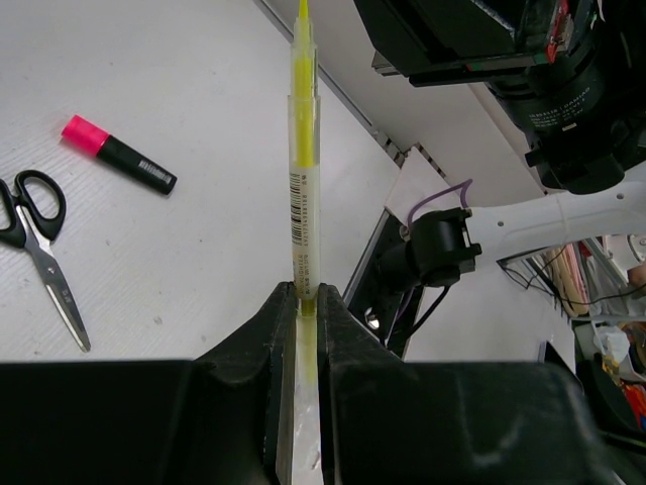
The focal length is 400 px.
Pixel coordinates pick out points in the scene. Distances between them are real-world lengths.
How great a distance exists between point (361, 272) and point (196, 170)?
0.827 ft

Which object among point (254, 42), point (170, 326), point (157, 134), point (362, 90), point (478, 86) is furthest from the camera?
point (362, 90)

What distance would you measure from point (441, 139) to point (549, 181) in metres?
0.499

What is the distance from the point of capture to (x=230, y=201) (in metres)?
0.454

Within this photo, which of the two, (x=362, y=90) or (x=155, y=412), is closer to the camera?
(x=155, y=412)

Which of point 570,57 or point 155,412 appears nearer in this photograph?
point 155,412

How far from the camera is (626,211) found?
0.403m

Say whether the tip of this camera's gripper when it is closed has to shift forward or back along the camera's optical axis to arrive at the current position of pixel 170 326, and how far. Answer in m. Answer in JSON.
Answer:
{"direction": "forward", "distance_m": 0.216}

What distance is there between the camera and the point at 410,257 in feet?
1.686

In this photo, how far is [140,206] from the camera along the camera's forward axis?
386mm

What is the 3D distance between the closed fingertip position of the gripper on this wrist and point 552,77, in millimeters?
154

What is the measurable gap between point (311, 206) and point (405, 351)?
0.471 meters

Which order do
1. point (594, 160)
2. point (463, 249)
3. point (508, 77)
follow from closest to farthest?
point (508, 77) → point (594, 160) → point (463, 249)

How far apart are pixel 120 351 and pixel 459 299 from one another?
0.538 m

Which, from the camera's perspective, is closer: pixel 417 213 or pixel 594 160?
pixel 594 160

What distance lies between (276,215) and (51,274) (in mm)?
243

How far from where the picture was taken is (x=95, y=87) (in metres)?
0.397

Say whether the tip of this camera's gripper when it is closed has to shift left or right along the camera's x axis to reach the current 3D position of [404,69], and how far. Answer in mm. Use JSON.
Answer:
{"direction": "right", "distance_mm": 38}

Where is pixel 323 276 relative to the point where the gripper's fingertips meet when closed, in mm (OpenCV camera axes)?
(3, 20, 357)

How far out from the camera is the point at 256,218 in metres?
0.470

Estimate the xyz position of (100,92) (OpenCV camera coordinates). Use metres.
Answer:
(-0.230, -0.159, 0.398)

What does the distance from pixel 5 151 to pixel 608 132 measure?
44.5 centimetres

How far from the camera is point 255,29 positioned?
585mm

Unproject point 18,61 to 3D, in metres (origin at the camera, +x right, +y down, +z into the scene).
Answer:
(-0.282, -0.171, 0.359)

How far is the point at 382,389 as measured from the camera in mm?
33

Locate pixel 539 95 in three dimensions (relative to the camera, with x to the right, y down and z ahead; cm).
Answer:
(10.7, -7.7, 19.7)

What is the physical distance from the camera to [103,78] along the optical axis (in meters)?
0.405
